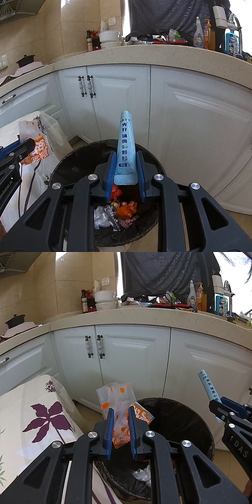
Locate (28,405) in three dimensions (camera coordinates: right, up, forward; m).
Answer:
(-0.246, -0.067, 0.222)

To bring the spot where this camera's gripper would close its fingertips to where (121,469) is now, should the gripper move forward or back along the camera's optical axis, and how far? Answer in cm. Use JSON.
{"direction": "forward", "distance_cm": 8.5}

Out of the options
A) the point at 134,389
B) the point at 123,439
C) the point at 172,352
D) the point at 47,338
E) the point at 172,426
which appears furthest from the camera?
the point at 47,338

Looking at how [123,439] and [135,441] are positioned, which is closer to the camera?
[135,441]

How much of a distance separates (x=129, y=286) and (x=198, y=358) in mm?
935

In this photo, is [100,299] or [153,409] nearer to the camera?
[153,409]

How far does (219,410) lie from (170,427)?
24.5 cm

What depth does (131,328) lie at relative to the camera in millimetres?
434

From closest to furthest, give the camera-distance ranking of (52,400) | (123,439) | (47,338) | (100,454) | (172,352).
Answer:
(100,454)
(123,439)
(52,400)
(172,352)
(47,338)

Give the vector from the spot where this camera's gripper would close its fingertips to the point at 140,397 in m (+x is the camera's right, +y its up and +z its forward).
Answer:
(0.082, -0.058, 0.466)

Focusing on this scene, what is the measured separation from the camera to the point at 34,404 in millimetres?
227

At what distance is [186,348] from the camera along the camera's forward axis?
0.376m

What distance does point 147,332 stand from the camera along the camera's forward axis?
1.364 feet

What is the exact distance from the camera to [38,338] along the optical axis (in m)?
0.578

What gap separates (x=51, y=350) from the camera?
27.40 inches

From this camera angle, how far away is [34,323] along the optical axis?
0.907m

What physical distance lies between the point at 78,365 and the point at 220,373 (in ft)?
2.448

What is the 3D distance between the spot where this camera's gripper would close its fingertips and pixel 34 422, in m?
0.199

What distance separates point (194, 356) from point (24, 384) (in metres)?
0.617

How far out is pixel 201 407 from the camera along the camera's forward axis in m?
0.446

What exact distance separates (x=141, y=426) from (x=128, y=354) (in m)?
0.442

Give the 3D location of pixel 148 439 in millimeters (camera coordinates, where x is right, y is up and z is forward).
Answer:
(15, -40, 71)

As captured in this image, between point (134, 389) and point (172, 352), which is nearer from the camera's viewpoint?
point (172, 352)

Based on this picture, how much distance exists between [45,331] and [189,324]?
0.789 metres

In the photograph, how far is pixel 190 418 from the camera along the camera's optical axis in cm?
28.3

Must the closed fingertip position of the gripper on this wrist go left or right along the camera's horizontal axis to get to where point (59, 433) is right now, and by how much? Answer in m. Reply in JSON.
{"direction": "left", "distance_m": 0.110}

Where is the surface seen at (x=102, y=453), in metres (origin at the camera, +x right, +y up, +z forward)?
(-0.014, -0.046, 0.061)
